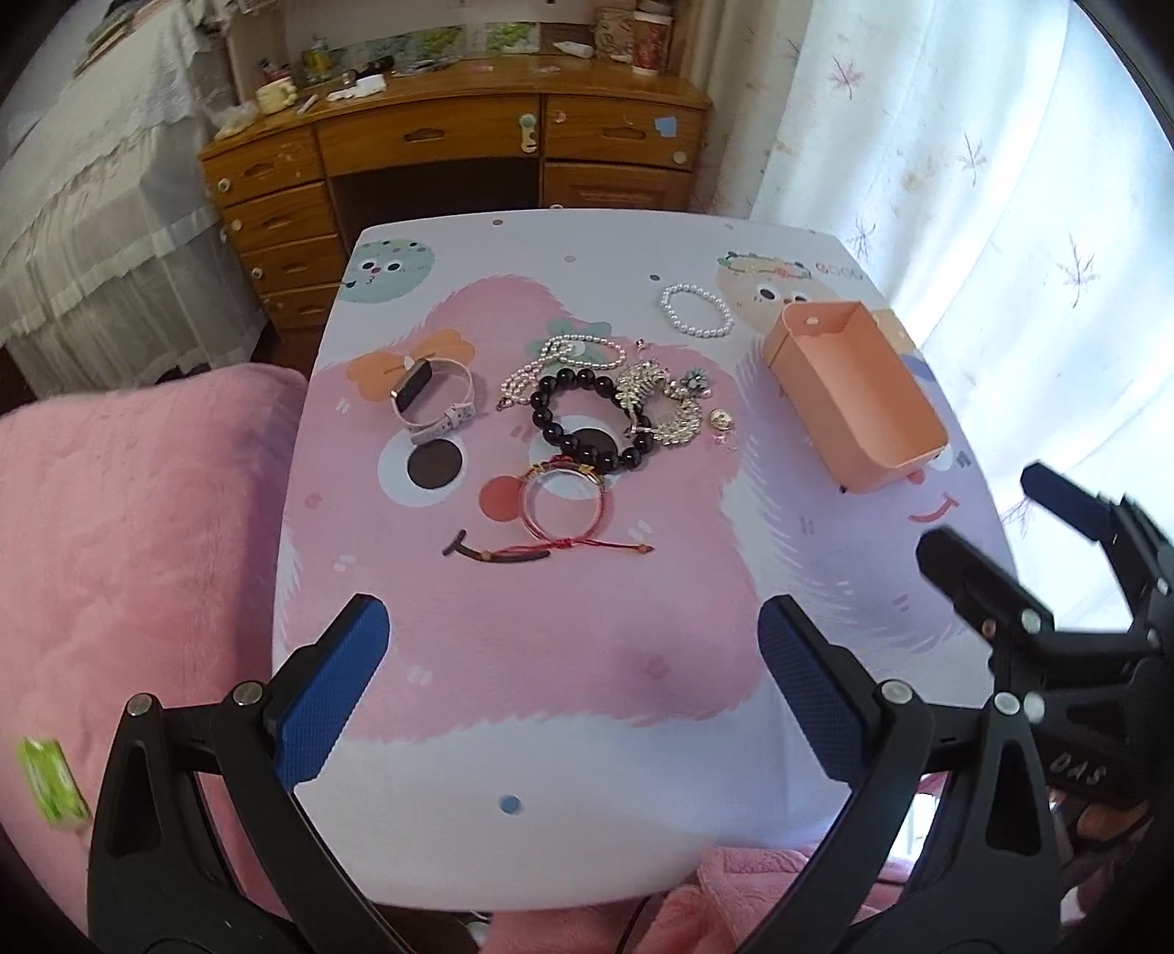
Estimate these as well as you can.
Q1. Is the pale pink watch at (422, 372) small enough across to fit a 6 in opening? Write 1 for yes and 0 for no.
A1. 1

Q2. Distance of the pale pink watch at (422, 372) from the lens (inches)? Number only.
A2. 13

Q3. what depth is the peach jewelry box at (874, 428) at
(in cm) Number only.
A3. 36

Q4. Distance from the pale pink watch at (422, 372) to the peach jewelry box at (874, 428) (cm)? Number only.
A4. 41

